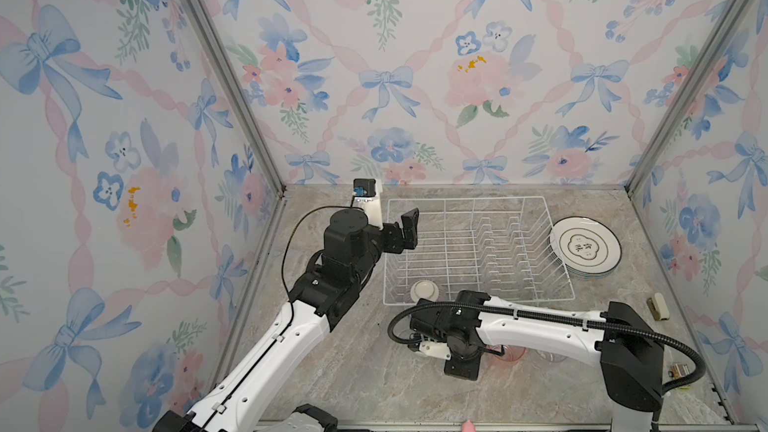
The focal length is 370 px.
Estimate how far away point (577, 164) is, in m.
1.200
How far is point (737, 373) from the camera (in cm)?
83.5
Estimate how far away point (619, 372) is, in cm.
44.4
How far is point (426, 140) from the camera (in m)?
1.135
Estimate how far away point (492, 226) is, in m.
1.125
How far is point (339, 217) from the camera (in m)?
0.560
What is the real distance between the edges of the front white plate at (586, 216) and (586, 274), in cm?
18.9
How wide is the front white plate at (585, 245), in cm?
19.4
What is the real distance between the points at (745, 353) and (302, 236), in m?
1.143
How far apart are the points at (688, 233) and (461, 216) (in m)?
0.627
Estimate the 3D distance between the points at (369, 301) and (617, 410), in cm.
61.2
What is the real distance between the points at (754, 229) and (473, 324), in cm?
68.1
